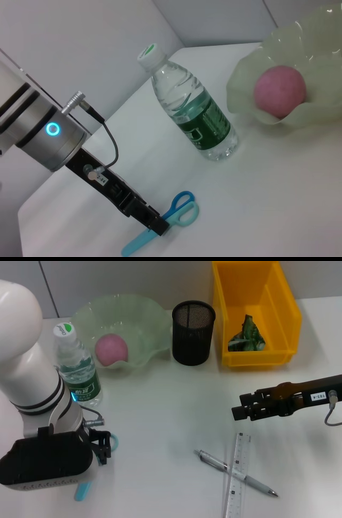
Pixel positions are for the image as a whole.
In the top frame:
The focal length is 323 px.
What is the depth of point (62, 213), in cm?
62.9
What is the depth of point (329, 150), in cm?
35.0
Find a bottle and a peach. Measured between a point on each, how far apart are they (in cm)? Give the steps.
Bottle: pixel (197, 118), depth ≈ 40.7 cm
Peach: pixel (278, 91), depth ≈ 39.8 cm
Offset across the image ≈ 10.4 cm
Depth offset = 40.7 - 39.8 = 0.9 cm
Distance = √(offset across the image² + depth offset²) = √(10.4² + 0.9²) = 10.4 cm
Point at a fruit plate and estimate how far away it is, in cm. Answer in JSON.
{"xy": [243, 80], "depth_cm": 47.6}
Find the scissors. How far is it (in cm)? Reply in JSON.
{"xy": [181, 209], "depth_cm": 41.7}
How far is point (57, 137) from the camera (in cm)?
31.5
